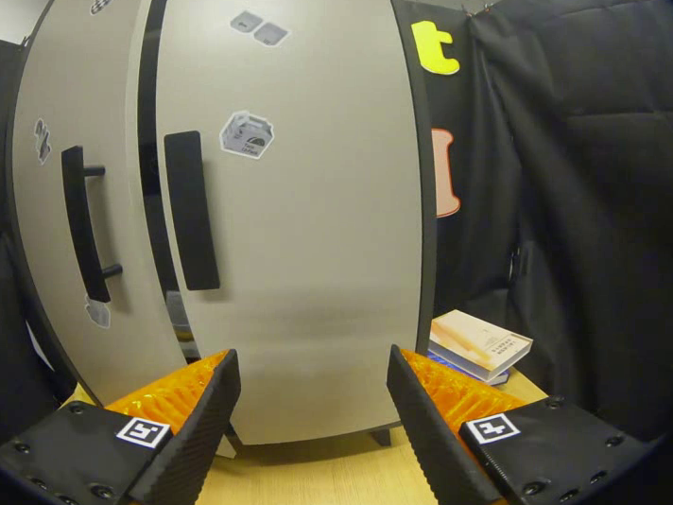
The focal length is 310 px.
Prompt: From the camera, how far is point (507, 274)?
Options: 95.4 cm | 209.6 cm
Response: 95.4 cm

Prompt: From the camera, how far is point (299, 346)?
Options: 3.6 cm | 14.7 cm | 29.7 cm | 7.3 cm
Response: 29.7 cm

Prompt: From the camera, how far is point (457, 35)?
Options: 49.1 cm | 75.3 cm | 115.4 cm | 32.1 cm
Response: 75.3 cm

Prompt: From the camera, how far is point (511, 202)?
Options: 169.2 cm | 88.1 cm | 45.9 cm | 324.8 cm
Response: 88.1 cm

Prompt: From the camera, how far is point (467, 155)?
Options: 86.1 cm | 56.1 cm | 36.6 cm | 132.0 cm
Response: 86.1 cm

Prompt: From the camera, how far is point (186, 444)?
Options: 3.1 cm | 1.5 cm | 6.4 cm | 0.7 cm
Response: 6.4 cm

